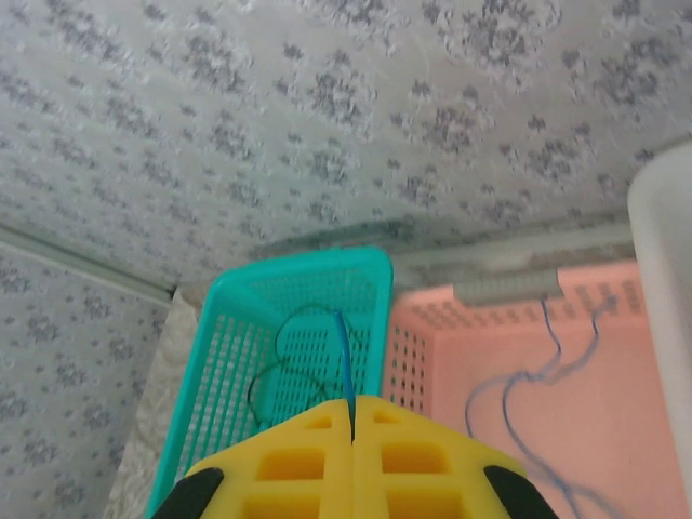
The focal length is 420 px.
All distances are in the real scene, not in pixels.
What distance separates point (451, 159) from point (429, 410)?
230 mm

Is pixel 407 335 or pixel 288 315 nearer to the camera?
pixel 407 335

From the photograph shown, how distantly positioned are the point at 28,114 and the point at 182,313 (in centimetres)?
42.6

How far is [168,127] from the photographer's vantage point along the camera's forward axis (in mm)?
361

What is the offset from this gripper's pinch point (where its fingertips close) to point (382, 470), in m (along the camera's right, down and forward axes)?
(0.004, -0.004, -0.030)

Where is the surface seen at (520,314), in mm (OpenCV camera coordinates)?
(147, 46, 358)

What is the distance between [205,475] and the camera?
6.2 centimetres

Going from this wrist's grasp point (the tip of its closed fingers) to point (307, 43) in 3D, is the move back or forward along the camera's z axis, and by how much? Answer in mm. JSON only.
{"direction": "forward", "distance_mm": 168}

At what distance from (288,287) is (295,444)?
1.368ft

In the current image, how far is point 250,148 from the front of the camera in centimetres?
37.0

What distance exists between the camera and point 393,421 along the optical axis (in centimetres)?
8.0

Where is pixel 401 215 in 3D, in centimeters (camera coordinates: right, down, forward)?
(5.6, -4.6, 43.7)

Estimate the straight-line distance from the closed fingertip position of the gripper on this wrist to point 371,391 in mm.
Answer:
247

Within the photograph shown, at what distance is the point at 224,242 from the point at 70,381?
1.235 ft

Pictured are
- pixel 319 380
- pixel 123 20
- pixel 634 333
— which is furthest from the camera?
pixel 319 380

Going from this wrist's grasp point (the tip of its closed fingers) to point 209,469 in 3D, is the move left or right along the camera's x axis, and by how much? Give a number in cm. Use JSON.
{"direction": "left", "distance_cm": 2.2}

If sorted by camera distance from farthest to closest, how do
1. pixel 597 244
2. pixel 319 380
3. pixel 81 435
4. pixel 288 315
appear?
pixel 81 435, pixel 288 315, pixel 319 380, pixel 597 244

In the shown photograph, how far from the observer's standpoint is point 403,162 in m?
0.357

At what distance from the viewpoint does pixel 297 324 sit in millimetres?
548

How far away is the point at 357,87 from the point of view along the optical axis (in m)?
0.287

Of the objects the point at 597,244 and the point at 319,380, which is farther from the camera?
the point at 319,380

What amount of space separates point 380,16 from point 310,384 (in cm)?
39.1

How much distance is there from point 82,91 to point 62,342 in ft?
1.668

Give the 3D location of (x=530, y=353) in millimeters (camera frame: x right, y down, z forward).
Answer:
(160, 82, 369)

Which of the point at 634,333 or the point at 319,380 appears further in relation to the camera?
the point at 319,380

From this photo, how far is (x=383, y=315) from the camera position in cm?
35.3

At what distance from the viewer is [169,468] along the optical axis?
441 mm
